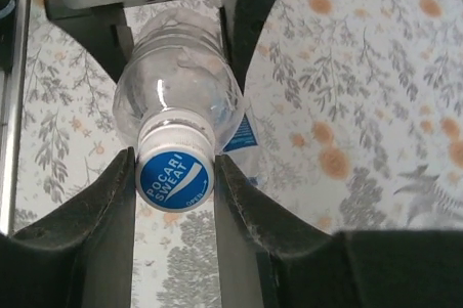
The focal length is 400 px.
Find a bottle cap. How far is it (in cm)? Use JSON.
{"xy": [174, 175], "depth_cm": 13.8}
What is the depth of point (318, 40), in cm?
59.4
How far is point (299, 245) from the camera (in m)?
0.03
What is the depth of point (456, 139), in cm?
55.8
